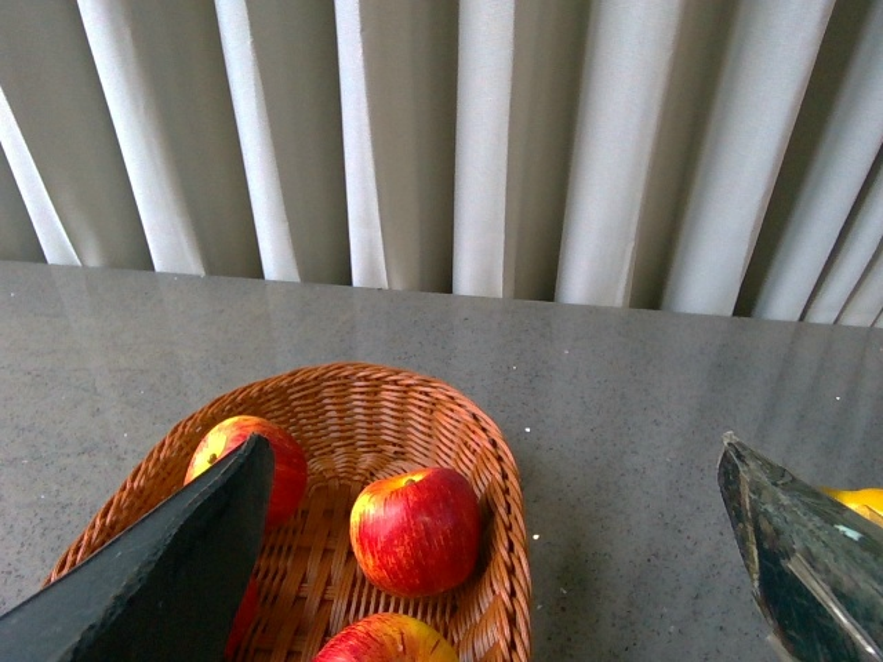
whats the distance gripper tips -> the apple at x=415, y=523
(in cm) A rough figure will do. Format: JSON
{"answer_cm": 20}
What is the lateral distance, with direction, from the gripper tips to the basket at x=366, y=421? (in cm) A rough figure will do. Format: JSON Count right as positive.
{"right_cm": -7}
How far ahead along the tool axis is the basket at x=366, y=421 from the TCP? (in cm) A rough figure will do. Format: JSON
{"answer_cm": 27}
